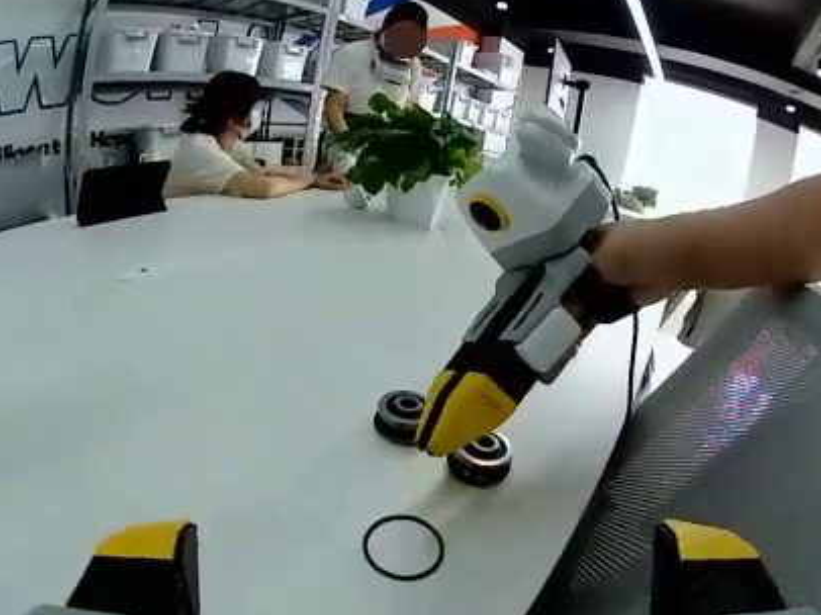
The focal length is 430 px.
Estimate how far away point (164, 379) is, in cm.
29.6
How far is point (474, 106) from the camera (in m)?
4.209
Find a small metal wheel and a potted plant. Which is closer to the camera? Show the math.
Small metal wheel: at (482, 464), depth ≈ 25.9 cm
Potted plant: at (411, 150), depth ≈ 88.9 cm
Depths: 25.9 < 88.9
Closer to the camera: small metal wheel
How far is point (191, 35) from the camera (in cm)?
153.8
